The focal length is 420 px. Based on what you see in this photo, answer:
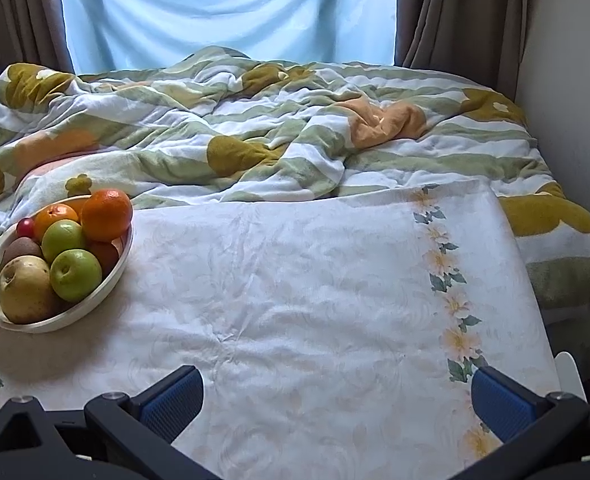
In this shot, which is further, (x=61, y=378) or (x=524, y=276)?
(x=524, y=276)

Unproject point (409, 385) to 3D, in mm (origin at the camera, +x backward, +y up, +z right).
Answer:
(-309, -114, 89)

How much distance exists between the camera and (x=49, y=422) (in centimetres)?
7.3

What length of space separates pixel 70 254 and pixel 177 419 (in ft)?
0.99

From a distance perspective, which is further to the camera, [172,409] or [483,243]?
[483,243]

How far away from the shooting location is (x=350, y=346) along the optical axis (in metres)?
0.34

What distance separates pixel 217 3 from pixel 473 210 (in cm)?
134.2

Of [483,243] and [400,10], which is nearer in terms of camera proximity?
[483,243]

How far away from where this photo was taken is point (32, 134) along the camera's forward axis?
35.54 inches

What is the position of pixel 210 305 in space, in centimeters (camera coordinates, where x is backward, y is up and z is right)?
(-37.9, -5.9, -7.8)

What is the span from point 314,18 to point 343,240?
1268 mm

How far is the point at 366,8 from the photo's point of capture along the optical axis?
54.08 inches

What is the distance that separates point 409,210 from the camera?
46.8 centimetres

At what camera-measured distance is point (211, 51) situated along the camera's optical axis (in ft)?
4.29

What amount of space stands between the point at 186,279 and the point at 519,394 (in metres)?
0.35

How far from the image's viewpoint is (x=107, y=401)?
3.38 inches

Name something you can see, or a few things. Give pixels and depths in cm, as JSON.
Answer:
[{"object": "cloth", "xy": [306, 285], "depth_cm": 39.1}]

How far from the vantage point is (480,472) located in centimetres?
5.7
